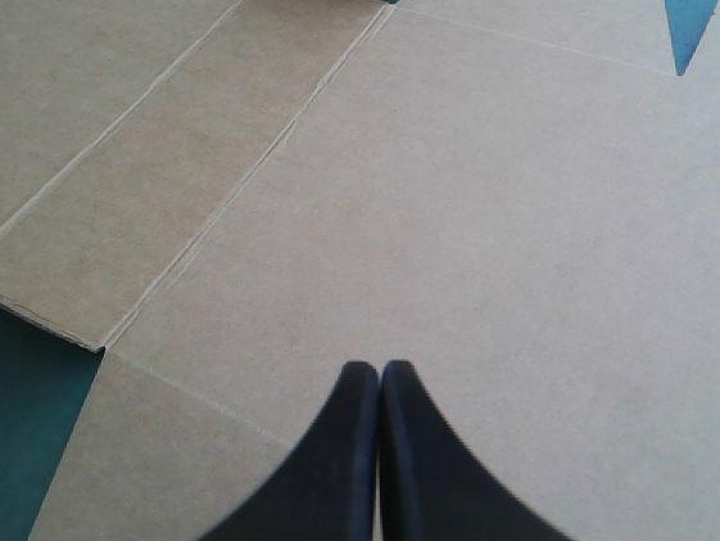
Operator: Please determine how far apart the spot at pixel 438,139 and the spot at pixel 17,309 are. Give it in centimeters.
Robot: 22.3 cm
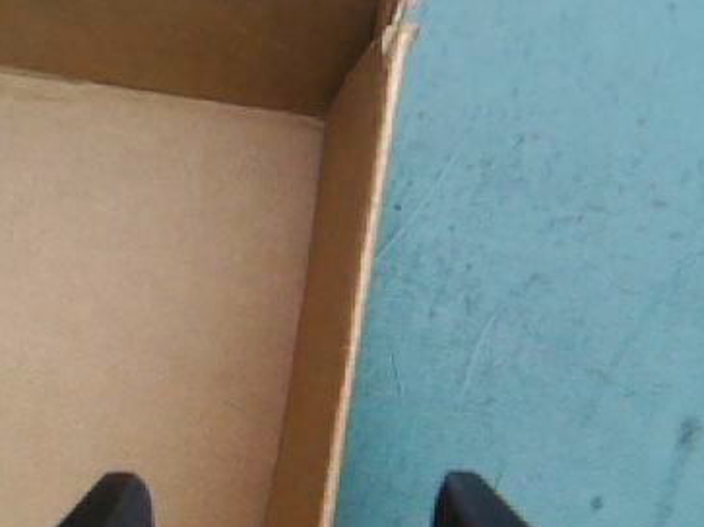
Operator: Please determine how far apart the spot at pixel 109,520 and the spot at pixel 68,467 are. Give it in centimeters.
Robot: 19.4 cm
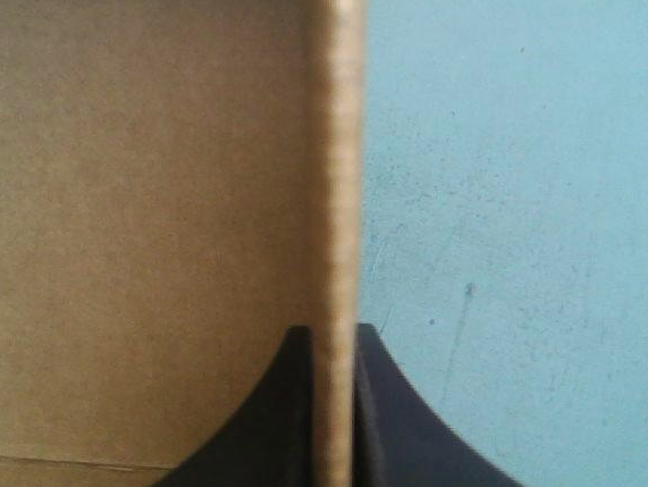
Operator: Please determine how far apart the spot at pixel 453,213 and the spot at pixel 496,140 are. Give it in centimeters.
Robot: 7.3 cm
